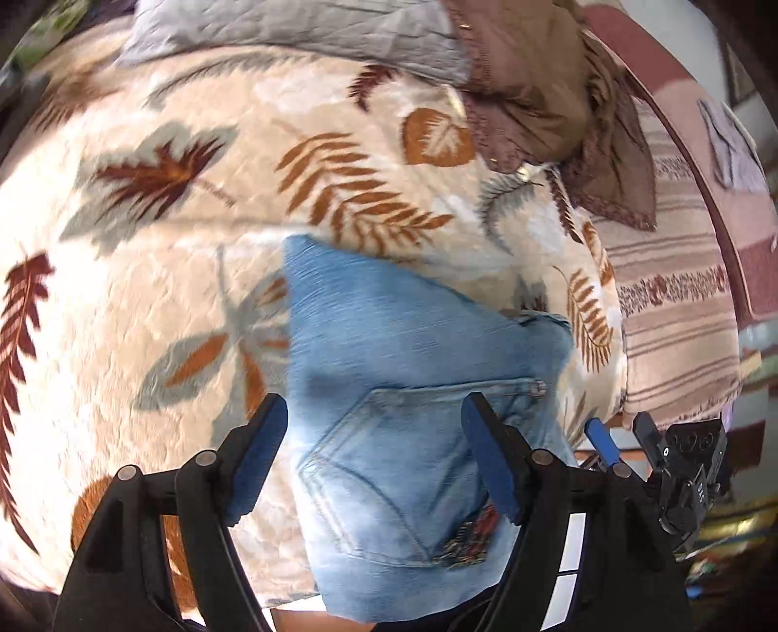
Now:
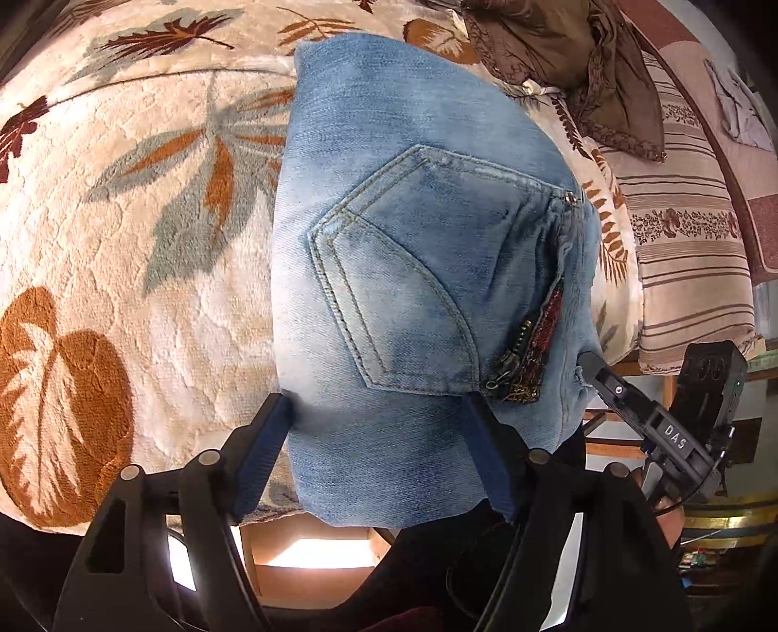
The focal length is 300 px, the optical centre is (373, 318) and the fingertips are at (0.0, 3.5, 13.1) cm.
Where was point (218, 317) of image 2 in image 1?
[274, 501]
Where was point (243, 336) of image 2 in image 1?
[294, 511]
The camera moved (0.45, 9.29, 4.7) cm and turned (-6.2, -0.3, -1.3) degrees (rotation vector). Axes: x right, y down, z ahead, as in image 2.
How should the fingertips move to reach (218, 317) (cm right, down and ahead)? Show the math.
Same point in image 1: (274, 501)
Lens distortion: too large to triangulate
Depth by eye ≈ 11.3 cm
Right of the camera ≈ -6.5 cm
Down from the camera ≈ 0.0 cm
From the fingertips = (right, down, depth) - fingertips = (-6.5, 0.0, 11.3) - (0.0, 3.5, 13.1) = (-6.5, -3.5, -1.8) cm
Would closing now pinch that exact spot? no
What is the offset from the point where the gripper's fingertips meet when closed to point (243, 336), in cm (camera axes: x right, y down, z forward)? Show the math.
Same point in image 1: (294, 511)
Lens distortion: too large to triangulate
Depth by eye ≈ 11.7 cm
Right of the camera ≈ -5.4 cm
Down from the camera ≈ 0.8 cm
From the fingertips = (right, down, depth) - fingertips = (-5.4, 0.8, 11.7) - (0.0, 3.5, 13.1) = (-5.4, -2.7, -1.4) cm
Would closing now pinch that exact spot? no
